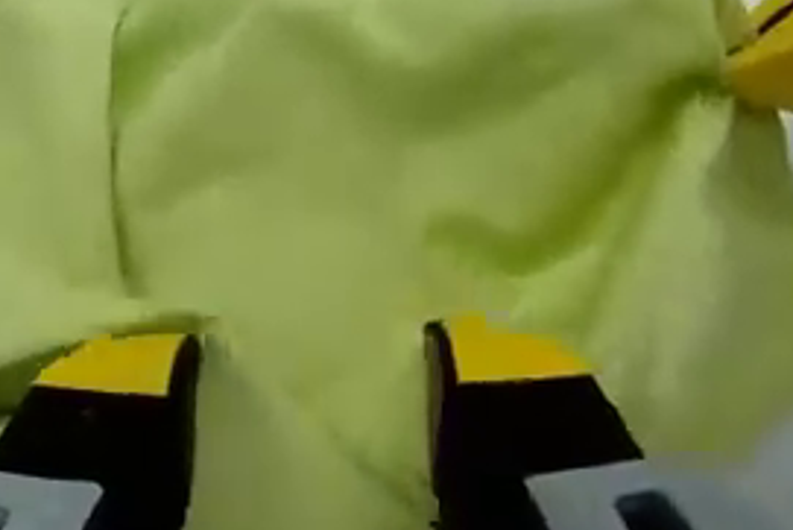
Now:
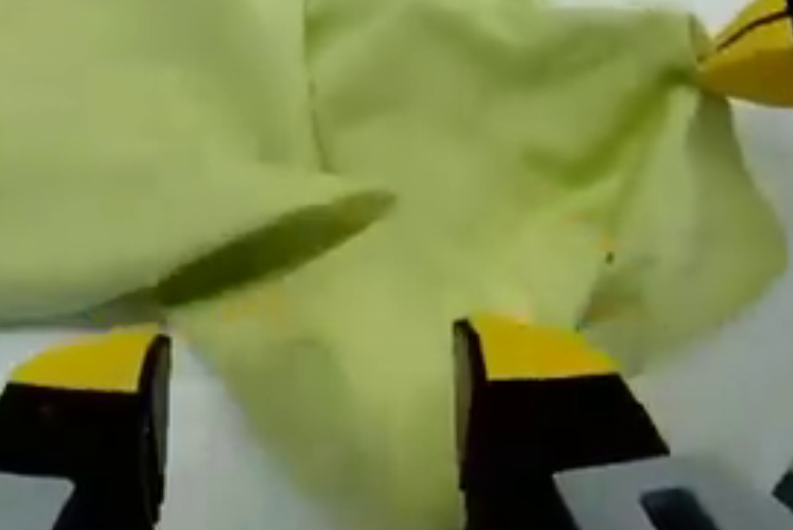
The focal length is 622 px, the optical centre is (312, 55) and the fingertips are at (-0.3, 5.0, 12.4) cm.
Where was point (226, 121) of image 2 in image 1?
[17, 205]
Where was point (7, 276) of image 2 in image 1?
out of view
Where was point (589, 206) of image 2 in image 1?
[550, 295]
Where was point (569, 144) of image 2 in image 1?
[509, 209]
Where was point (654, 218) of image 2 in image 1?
[653, 302]
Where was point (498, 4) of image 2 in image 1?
out of view
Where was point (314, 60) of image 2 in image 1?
[128, 106]
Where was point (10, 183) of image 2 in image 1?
out of view
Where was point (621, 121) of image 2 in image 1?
[598, 164]
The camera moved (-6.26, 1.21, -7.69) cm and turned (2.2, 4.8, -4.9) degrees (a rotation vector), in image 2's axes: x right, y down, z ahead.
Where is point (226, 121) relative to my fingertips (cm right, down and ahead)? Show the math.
Match in image 1: (17, 205)
Lens distortion: too large to triangulate
Depth ~ 21.3 cm
Right of the camera = (x - centre x) * depth / focal length = (226 - 312) * 21.3 / 622 = -2.9 cm
Down from the camera = (y - centre y) * depth / focal length = (121 - 55) * 21.3 / 622 = 2.3 cm
Offset = (right, down, depth) - fingertips = (-2.9, 2.3, 21.3) - (-0.3, 5.0, 12.4) = (-2.6, -2.7, 8.9) cm
Between the fingers? no
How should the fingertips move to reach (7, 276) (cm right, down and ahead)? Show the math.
Match in image 1: out of view, so can't triangulate
Depth ~ 17.3 cm
Right of the camera ~ -9.8 cm
Down from the camera ~ 7.1 cm
Offset = (right, down, depth) - fingertips = (-9.8, 7.1, 17.3) - (-0.3, 5.0, 12.4) = (-9.5, 2.1, 4.9) cm
Between the fingers? no
